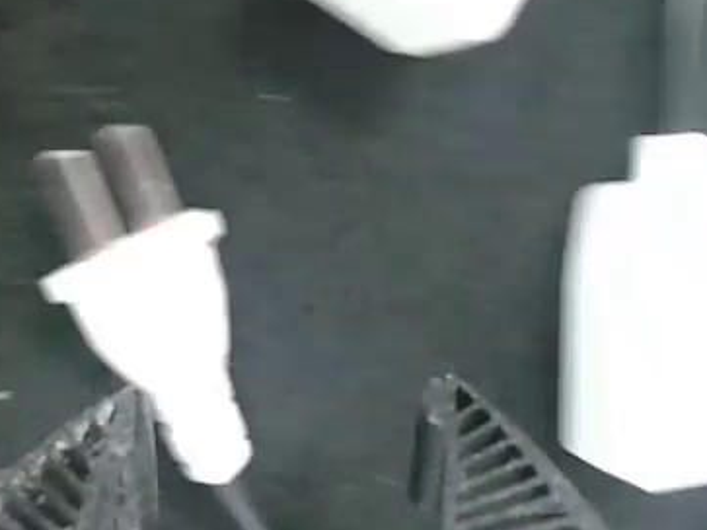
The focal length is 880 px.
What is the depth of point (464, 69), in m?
0.138
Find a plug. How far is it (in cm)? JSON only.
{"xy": [143, 285], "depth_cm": 12.0}
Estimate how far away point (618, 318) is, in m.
0.141
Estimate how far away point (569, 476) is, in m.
0.163
